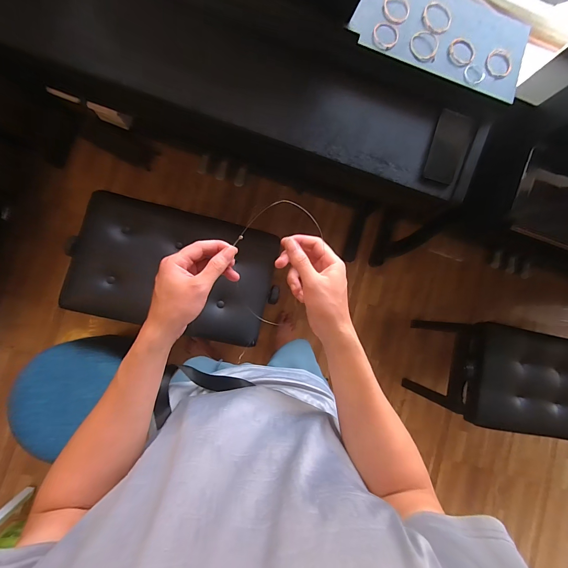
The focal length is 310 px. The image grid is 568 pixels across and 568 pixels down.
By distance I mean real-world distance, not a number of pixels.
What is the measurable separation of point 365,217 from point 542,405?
1.032 meters

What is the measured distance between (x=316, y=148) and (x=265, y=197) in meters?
0.861

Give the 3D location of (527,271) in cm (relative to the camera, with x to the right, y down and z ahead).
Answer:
(138.2, -7.3, 174.4)

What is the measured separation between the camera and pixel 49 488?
1.079 feet

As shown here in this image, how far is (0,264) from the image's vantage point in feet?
4.569

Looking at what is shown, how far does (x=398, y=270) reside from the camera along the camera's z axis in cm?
158.3

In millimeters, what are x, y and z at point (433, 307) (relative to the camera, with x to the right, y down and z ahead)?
(822, 128, 1684)

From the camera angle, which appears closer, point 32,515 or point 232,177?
point 32,515

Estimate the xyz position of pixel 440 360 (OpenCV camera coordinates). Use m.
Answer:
(0.814, 0.400, 1.602)

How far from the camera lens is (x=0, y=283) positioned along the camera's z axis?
1.393 metres

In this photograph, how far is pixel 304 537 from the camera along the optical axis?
218 millimetres

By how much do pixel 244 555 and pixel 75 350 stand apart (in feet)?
3.526

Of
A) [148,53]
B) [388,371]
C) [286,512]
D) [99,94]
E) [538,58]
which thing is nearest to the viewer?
[286,512]

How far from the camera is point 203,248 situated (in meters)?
0.377

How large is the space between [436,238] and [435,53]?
1110 mm

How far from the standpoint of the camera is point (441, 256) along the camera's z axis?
1633 millimetres

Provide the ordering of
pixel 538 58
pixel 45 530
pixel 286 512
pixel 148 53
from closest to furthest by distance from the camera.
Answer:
pixel 286 512
pixel 45 530
pixel 148 53
pixel 538 58

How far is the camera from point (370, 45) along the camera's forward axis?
0.656m

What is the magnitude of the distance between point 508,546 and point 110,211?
3.372ft

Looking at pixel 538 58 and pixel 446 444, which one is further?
pixel 446 444

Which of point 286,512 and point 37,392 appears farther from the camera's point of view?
point 37,392

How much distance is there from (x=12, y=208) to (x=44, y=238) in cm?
17.8

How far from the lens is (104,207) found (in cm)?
87.9
